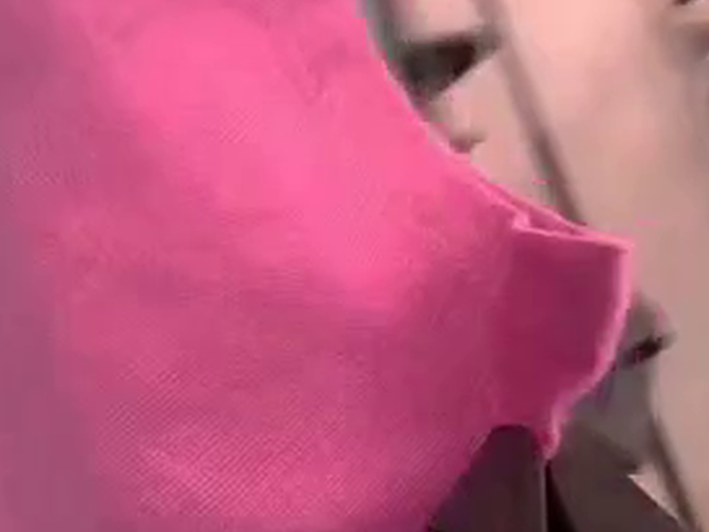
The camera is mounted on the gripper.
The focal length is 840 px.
Relative to the camera, the point at (673,387) sits at a depth of 1.96 m.
Relative to the camera, the point at (499,149) sits at a depth of 2.03 m.
Relative to the camera, the point at (424,42) sits at a depth of 0.53 m.
Relative to the camera, the point at (572,71) sits at a depth of 2.34 m.
Relative to the camera, the point at (564,9) sits at a depth of 2.45 m.
Relative to the camera, the point at (694,468) sits at a depth of 1.86 m.
